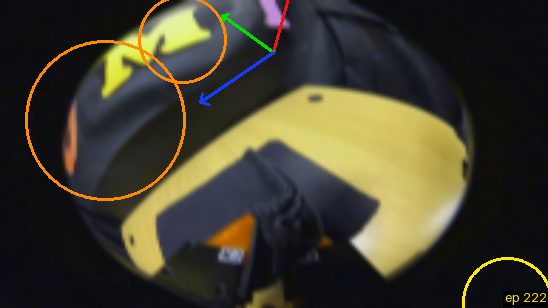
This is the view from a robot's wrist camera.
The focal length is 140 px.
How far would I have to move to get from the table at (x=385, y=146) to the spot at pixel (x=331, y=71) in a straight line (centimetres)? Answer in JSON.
{"value_cm": 65.1}
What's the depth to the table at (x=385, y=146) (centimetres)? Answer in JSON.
{"value_cm": 19.8}
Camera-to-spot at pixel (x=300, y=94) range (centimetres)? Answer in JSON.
{"value_cm": 46.9}
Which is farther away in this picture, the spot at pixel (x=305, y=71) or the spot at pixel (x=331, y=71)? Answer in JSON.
{"value": "spot at pixel (x=331, y=71)"}
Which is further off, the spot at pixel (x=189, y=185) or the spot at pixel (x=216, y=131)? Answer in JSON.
{"value": "spot at pixel (x=216, y=131)"}
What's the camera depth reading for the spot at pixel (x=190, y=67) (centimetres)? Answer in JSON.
{"value_cm": 23.4}
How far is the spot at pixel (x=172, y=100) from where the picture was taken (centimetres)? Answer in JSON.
{"value_cm": 25.8}
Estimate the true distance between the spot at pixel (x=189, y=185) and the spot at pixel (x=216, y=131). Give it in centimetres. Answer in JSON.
{"value_cm": 21.1}
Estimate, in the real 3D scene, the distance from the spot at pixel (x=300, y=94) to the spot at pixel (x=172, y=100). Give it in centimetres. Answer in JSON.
{"value_cm": 43.8}
